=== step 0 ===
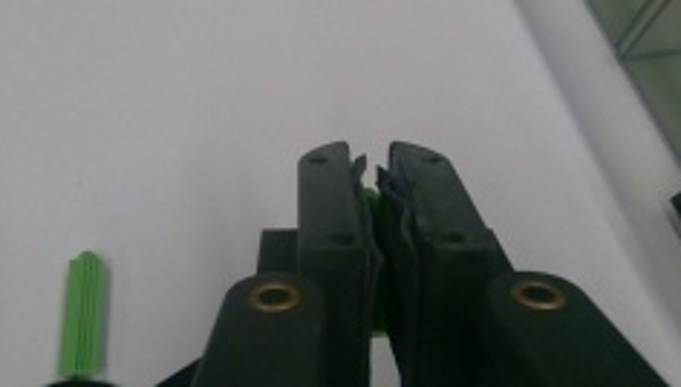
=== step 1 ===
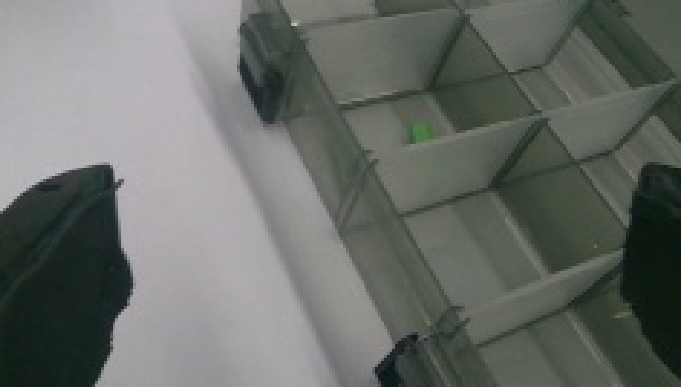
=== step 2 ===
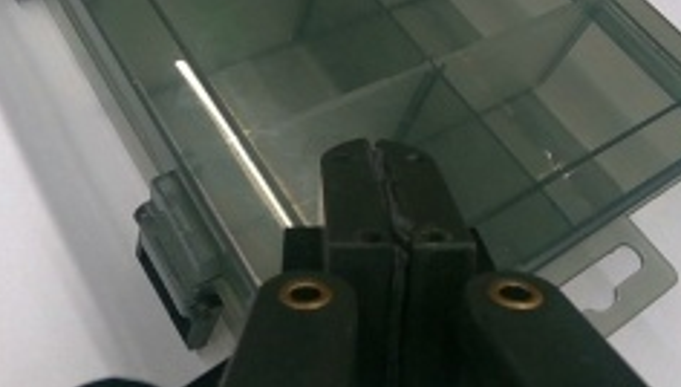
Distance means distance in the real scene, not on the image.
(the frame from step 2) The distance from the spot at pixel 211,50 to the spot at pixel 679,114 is 12.3 centimetres.
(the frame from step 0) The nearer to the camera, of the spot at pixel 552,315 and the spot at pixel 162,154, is the spot at pixel 552,315.
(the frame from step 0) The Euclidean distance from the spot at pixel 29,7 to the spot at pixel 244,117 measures 6.8 centimetres.
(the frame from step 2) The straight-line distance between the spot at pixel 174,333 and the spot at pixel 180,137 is 5.0 centimetres.
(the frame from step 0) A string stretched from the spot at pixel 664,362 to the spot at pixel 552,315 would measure 9.1 centimetres.
